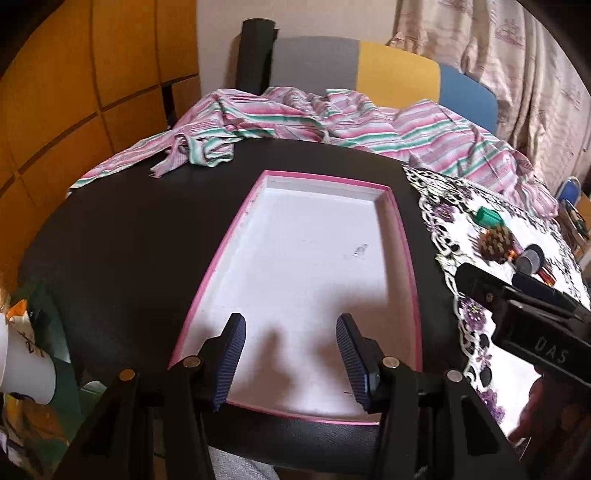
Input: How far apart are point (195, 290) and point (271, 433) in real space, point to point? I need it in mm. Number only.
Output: 157
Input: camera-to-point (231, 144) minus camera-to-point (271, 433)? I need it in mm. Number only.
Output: 310
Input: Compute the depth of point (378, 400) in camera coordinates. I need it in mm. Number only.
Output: 61
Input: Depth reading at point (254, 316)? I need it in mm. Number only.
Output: 202
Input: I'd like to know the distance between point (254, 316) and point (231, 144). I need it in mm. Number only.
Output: 401
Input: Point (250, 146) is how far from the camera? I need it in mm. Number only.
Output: 455
